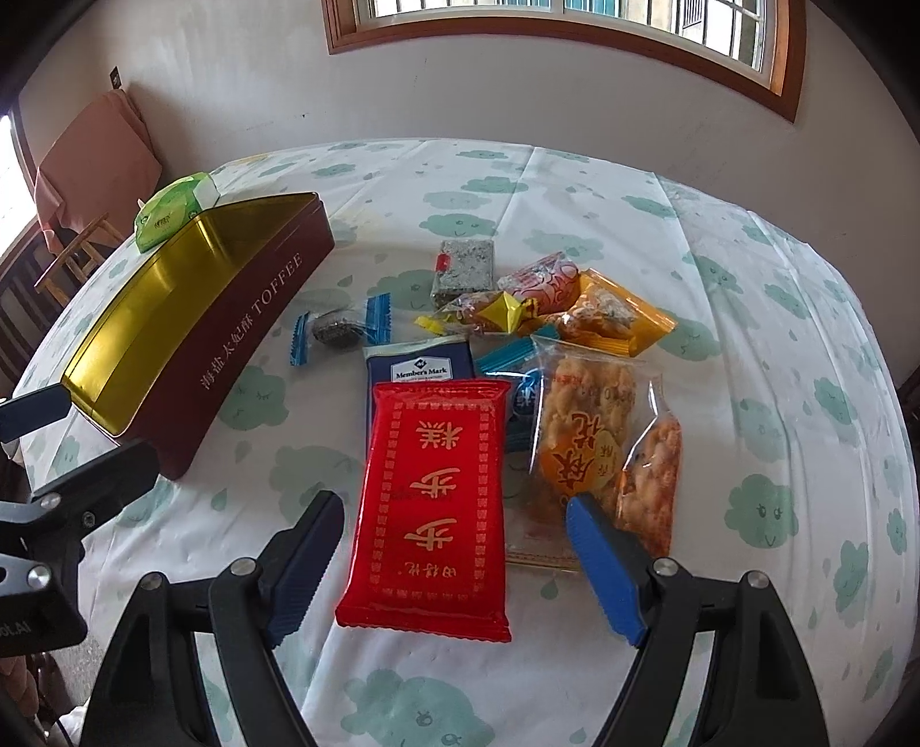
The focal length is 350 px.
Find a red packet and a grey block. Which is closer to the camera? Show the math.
Red packet: pixel (432, 500), depth ≈ 12.5 cm
Grey block: pixel (463, 270), depth ≈ 20.0 cm
Comparison: 12.5 < 20.0
Closer to the camera: red packet
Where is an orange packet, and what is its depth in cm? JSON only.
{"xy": [616, 316], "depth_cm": 16.4}
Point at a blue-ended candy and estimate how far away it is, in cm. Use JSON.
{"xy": [340, 334], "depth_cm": 19.4}
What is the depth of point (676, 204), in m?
0.319
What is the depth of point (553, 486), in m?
0.132
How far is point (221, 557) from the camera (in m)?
0.138
